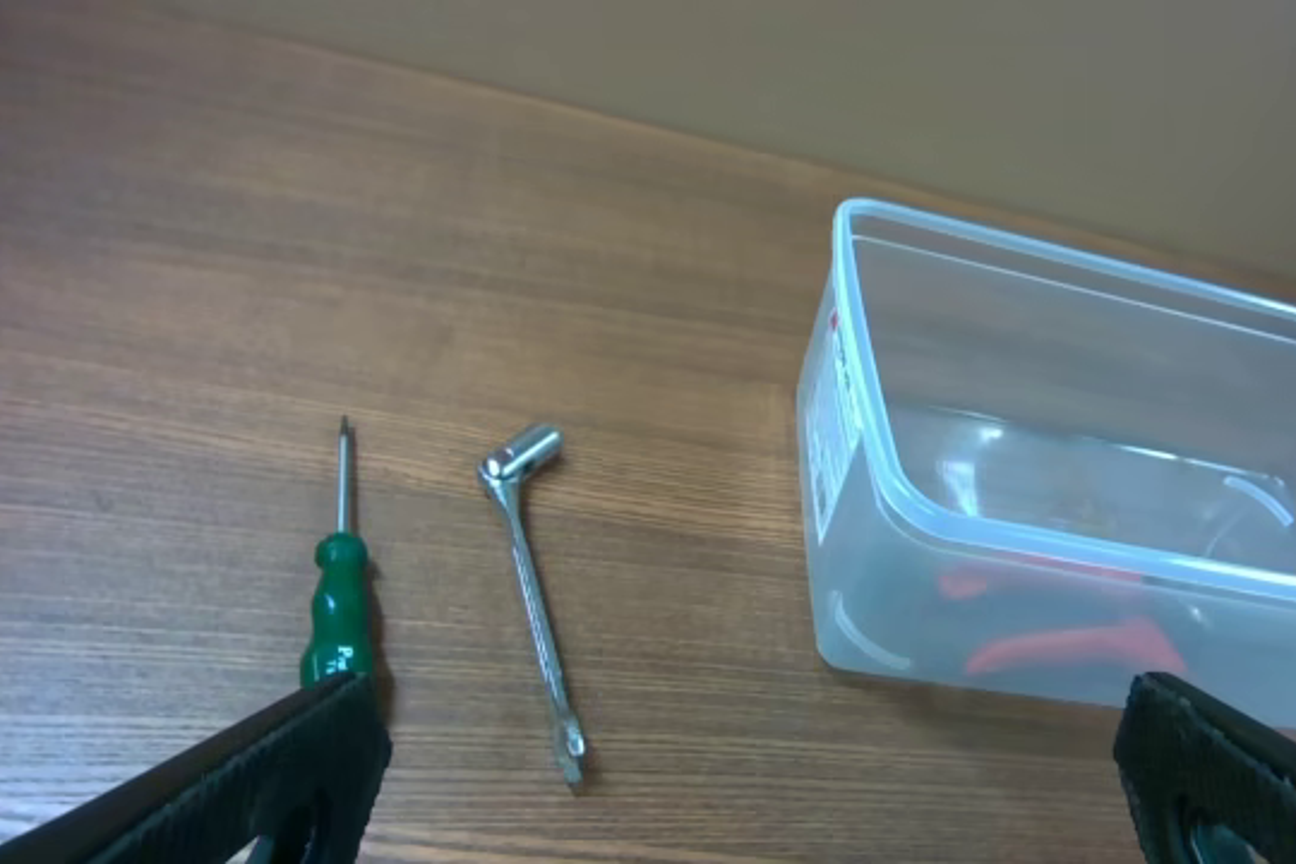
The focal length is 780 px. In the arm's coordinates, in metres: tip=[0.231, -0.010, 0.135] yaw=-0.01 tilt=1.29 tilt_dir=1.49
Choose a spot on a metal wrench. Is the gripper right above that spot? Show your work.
Metal wrench: pixel (529, 452)
Going straight down, the gripper lands: below the picture
Gap right in the picture ~ -0.055 m
Gap up in the picture ~ 0.169 m
Picture right, in the arm's axes = (cos(yaw), sin(yaw)) = (cos(-0.01), sin(-0.01)) = (1.000, -0.010)
Picture up, in the arm's axes = (-sin(yaw), cos(yaw)) = (0.010, 1.000)
Move = gap right * picture right + gap up * picture up = -0.055 * (1.000, -0.010) + 0.169 * (0.010, 1.000) = (-0.053, 0.170) m
New position = tip + move = (0.231, -0.010) + (-0.053, 0.170) = (0.178, 0.160) m
Length of the move = sqrt((-0.053)**2 + 0.170**2) = 0.178 m
Lined up (within 0.02 m)? 0.178 >= 0.02, so no
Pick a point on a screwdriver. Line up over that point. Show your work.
Screwdriver: pixel (337, 651)
Going straight down, the gripper lands: below the picture
Gap right in the picture ~ -0.089 m
Gap up in the picture ~ 0.072 m
Picture right, in the arm's axes = (cos(yaw), sin(yaw)) = (cos(-0.01), sin(-0.01)) = (1.000, -0.010)
Picture up, in the arm's axes = (-sin(yaw), cos(yaw)) = (0.010, 1.000)
Move = gap right * picture right + gap up * picture up = -0.089 * (1.000, -0.010) + 0.072 * (0.010, 1.000) = (-0.088, 0.073) m
New position = tip + move = (0.231, -0.010) + (-0.088, 0.073) = (0.143, 0.063) m
Length of the move = sqrt((-0.088)**2 + 0.073**2) = 0.114 m
Lined up before moving (within 0.02 m)? 0.114 >= 0.02, so no
